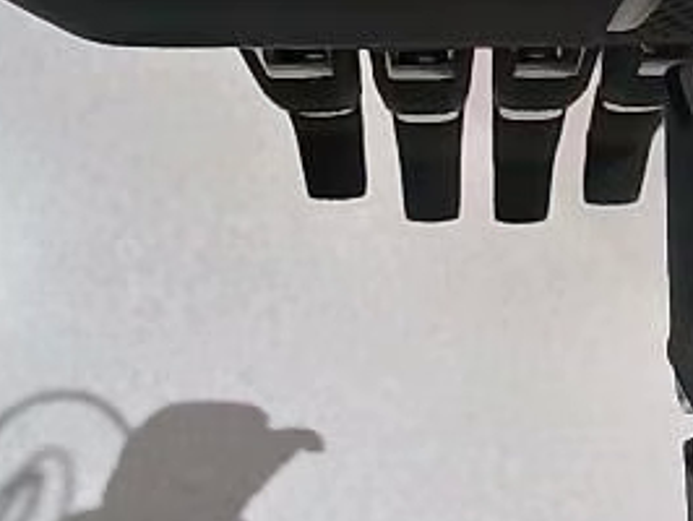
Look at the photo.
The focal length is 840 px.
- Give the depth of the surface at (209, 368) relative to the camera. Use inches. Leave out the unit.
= 24
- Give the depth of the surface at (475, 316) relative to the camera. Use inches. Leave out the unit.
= 26
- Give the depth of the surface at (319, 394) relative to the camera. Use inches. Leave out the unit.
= 24
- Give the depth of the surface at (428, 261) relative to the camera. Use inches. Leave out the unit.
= 26
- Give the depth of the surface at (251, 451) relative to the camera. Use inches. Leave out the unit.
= 23
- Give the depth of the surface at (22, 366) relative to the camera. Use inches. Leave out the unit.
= 23
